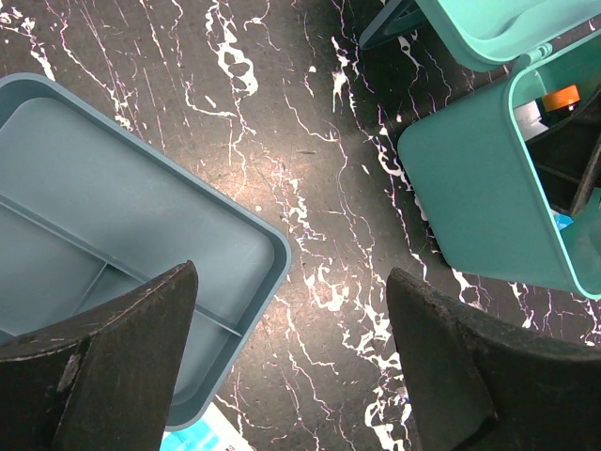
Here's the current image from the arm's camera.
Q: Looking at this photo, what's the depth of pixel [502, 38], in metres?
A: Roughly 0.234 metres.
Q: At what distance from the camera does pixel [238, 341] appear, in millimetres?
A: Roughly 260 millimetres.
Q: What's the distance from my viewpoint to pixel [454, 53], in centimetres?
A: Roughly 22.5 centimetres.
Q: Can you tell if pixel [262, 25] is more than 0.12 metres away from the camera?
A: Yes.
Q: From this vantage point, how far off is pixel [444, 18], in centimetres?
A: Roughly 21.7 centimetres.
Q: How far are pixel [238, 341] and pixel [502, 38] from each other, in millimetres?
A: Roughly 267 millimetres.
